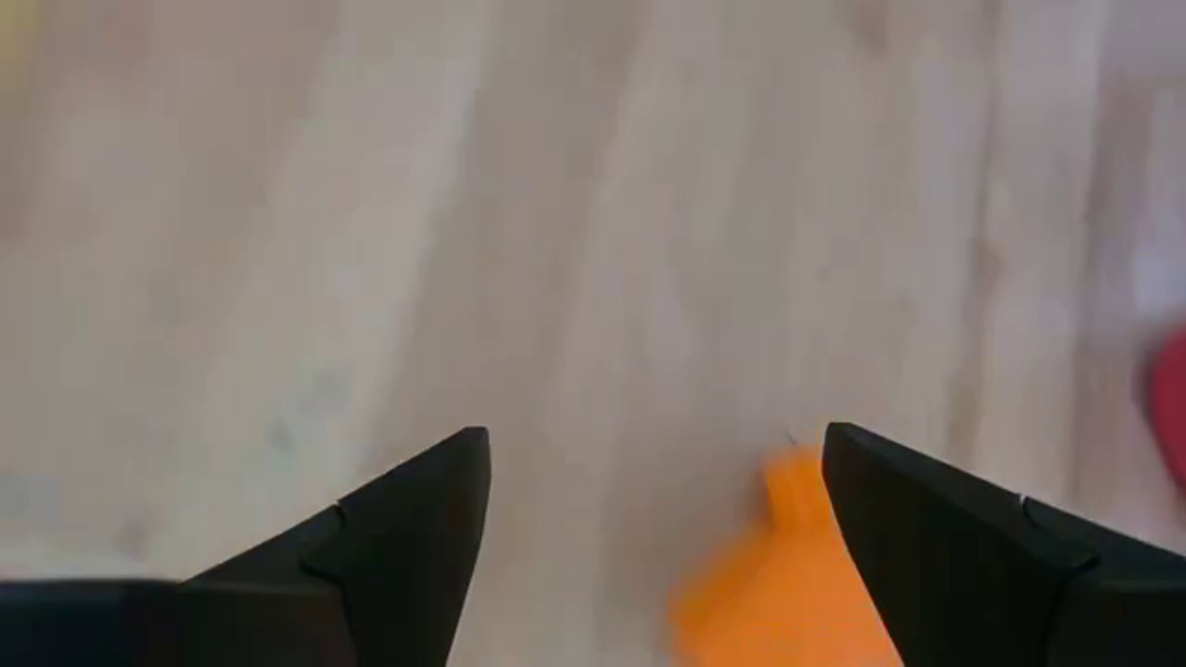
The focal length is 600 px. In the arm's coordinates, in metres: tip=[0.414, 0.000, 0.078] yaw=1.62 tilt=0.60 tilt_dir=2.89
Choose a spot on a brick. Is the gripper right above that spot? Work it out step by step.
Brick: pixel (769, 584)
Where the gripper would land: (584, 455)
Gap right in the picture ≈ 0.058 m
Gap up in the picture ≈ -0.039 m
Picture right, in the arm's axes = (cos(yaw), sin(yaw)) = (cos(1.62), sin(1.62)) = (-0.049, 0.999)
Picture up, in the arm's axes = (-sin(yaw), cos(yaw)) = (-0.999, -0.049)
Move = gap right × picture right + gap up × picture up = 0.058 × (-0.049, 0.999) + (-0.039) × (-0.999, -0.049) = (0.036, 0.060) m
Target = tip + move = (0.414, 0.000) + (0.036, 0.060) = (0.450, 0.060) m
Distance to move = √(0.036² + 0.060²) = 0.070 m
Lined up (within 0.02 m)? 0.070 ≥ 0.02, so no
